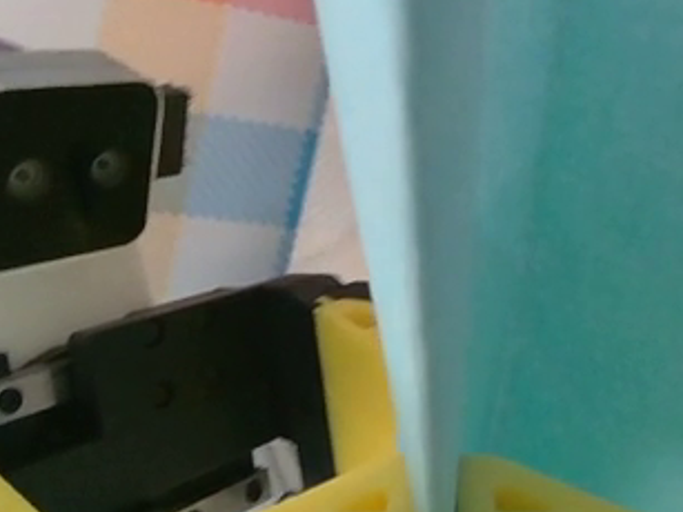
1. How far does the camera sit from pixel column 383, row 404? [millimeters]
Roughly 208 millimeters.
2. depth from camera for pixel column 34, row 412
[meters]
About 0.209 meters.
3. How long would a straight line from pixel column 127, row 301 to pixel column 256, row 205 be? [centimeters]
My estimate is 51.8 centimeters.
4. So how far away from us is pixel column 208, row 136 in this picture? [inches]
It's about 27.7 inches away.
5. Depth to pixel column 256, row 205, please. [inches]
It's 29.2 inches away.
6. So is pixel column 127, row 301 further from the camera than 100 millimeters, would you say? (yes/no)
Yes.
